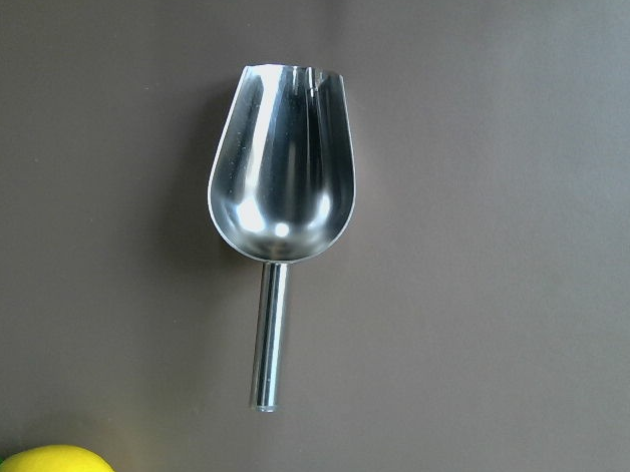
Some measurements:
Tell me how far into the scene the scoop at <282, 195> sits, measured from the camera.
29.9 cm

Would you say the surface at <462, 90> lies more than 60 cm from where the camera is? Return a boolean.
false

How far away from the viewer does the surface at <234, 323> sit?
34.9 cm

